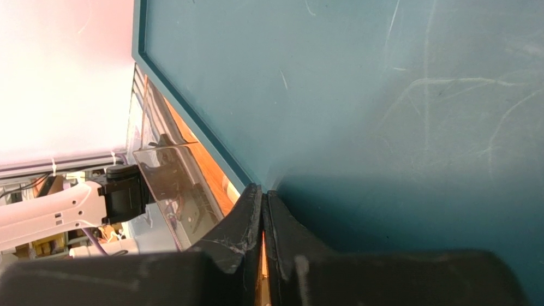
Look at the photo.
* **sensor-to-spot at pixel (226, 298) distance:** 1.9 inches
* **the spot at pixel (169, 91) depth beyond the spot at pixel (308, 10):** 3.9 inches
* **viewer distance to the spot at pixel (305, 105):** 4.8 inches
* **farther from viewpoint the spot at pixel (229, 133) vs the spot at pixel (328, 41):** The spot at pixel (229, 133)
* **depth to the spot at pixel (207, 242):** 3.3 inches
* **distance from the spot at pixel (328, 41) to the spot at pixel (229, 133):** 3.0 inches
